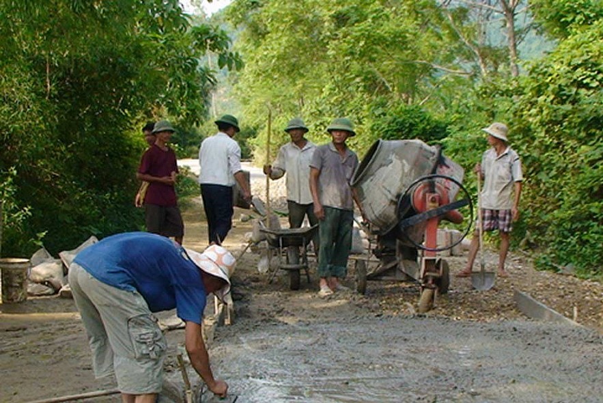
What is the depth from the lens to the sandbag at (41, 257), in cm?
894.5
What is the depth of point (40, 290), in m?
8.461
